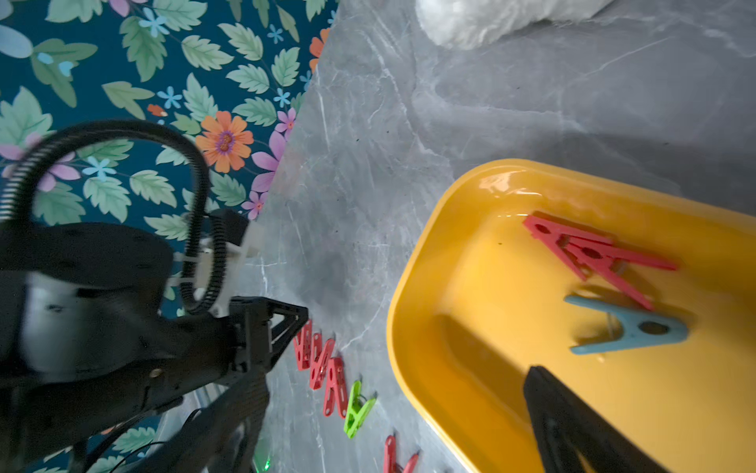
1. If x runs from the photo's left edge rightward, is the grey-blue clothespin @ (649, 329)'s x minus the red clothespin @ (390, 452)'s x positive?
yes
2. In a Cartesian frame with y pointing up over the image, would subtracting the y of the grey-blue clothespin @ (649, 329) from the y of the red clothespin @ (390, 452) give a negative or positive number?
negative
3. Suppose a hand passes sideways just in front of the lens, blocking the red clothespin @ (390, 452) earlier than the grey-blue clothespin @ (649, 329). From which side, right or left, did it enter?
left
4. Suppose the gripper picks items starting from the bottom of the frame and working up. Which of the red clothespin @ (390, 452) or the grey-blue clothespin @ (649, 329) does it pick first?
the red clothespin
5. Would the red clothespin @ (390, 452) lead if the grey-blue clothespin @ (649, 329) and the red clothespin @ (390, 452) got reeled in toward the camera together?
no
